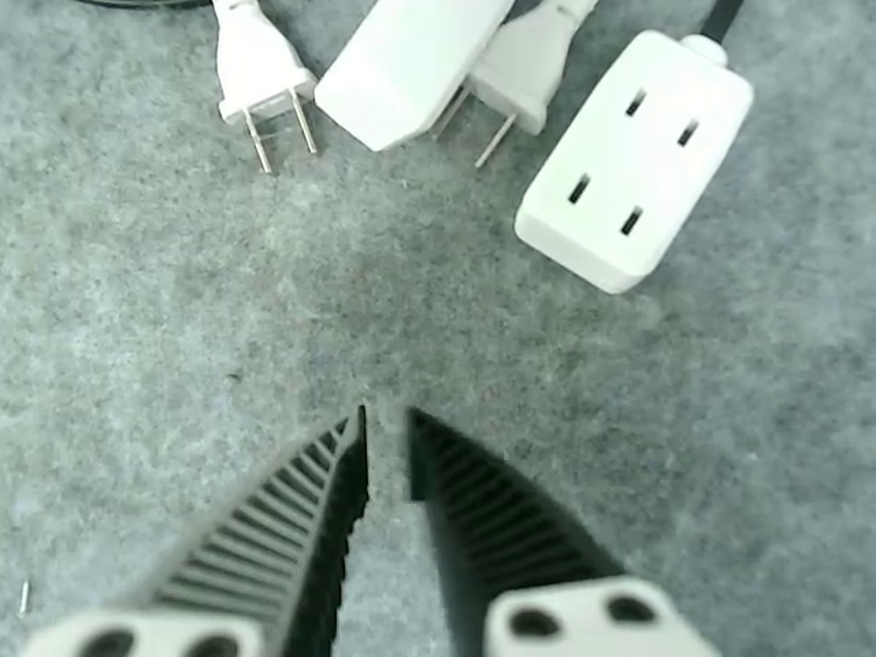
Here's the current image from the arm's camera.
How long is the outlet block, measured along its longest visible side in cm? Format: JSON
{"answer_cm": 5.2}

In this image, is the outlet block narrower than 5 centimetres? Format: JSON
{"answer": true}

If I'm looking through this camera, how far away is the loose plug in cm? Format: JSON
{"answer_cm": 11.8}

